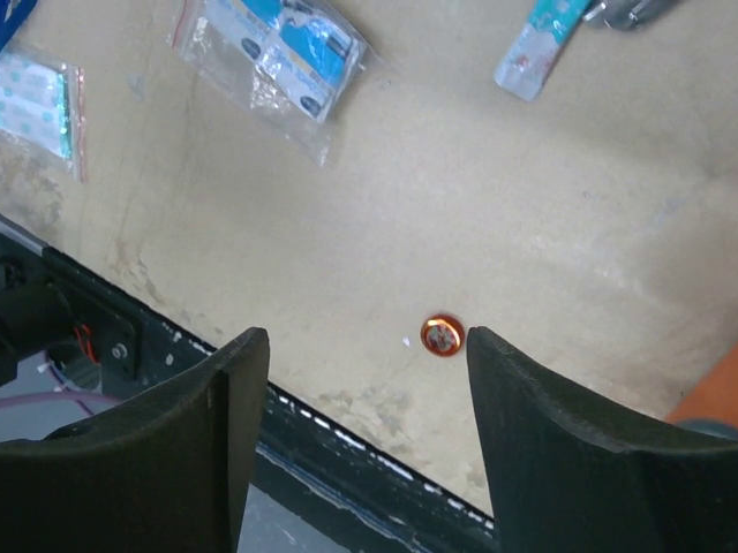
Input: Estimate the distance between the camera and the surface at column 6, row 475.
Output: approx. 4.5cm
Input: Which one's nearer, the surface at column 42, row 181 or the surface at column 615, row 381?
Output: the surface at column 615, row 381
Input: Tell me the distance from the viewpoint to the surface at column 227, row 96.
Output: approx. 31.3cm
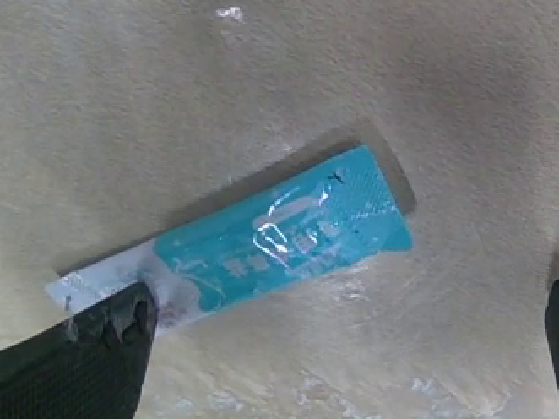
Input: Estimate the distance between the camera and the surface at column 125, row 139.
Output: approx. 13.8cm
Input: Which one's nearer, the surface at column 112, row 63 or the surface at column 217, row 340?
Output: the surface at column 112, row 63
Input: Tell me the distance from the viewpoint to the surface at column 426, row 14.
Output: approx. 11.7cm
